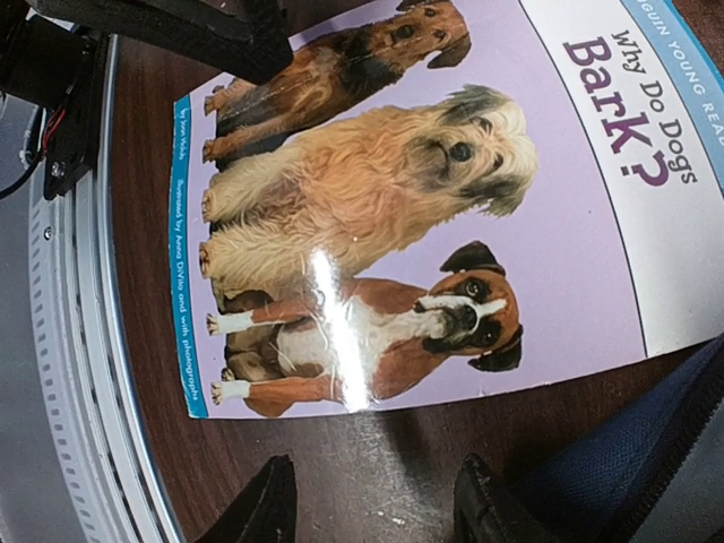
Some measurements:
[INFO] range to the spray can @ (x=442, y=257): Not in this picture.
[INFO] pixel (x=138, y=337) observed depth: 17.1 cm.
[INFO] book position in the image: (x=430, y=215)
